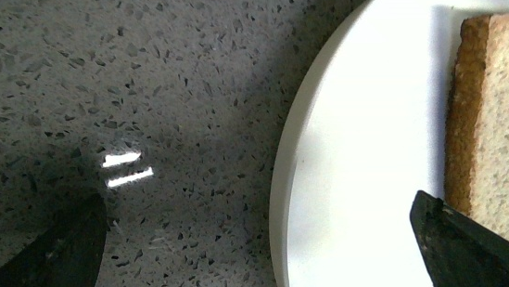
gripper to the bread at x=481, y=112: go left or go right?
Right

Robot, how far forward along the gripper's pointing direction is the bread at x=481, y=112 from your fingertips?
About 5.6 cm

